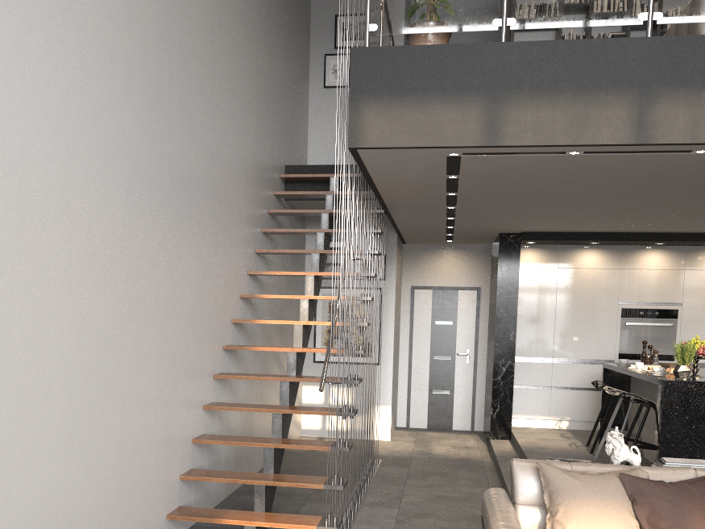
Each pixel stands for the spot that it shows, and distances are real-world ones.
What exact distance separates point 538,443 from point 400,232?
3.06 meters

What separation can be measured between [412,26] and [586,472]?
287 centimetres

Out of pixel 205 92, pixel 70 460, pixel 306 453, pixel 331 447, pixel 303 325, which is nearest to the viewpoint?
pixel 70 460

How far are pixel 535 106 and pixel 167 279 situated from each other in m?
2.53

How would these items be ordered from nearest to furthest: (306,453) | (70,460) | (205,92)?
(70,460) < (205,92) < (306,453)

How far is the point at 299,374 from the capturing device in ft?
19.2

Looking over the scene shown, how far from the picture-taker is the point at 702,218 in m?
7.28

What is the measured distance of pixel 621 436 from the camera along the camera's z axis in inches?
163

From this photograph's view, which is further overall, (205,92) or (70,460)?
(205,92)

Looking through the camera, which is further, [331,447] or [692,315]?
[692,315]

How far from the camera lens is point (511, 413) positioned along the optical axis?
8.58m

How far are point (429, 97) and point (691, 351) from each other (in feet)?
10.3

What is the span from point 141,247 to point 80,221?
0.72 m

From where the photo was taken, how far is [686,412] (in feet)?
18.6

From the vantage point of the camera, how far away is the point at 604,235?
8.49m

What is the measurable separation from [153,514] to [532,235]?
228 inches

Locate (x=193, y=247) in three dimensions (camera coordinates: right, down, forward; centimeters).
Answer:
(-115, -12, 518)

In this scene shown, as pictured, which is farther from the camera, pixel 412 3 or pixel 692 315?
pixel 692 315

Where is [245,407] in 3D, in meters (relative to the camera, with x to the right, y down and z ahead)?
(-0.82, 1.08, 5.27)

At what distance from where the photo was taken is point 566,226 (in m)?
8.04

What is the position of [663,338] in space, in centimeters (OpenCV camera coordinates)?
(380, 91, 873)

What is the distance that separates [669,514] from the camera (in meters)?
3.41

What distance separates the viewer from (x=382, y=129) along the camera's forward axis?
4.56 m
